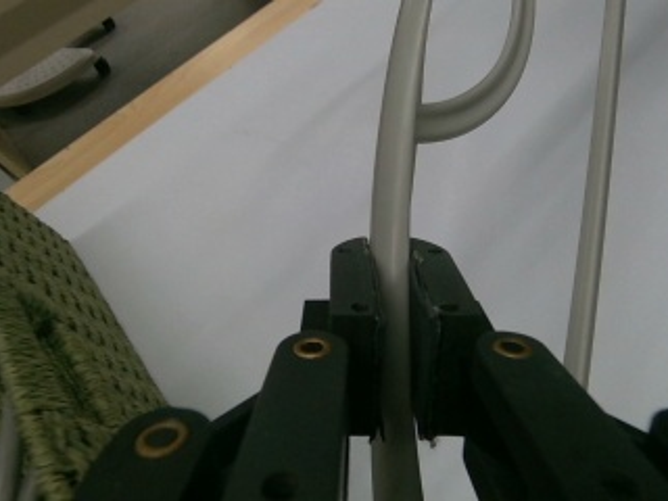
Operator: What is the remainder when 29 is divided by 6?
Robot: The remainder is five.
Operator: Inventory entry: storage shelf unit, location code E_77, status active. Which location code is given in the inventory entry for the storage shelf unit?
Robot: The location code given is E_77.
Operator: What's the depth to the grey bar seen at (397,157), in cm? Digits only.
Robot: 9.4
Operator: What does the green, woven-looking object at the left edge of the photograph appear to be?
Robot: It appears to be a woven basket.
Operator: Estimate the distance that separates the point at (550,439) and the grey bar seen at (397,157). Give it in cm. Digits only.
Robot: 6.0
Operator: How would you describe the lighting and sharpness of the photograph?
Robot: The lighting is rather dim and the image is slightly soft.
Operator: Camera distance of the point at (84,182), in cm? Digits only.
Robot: 41.7
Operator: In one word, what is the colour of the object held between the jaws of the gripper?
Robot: Grey
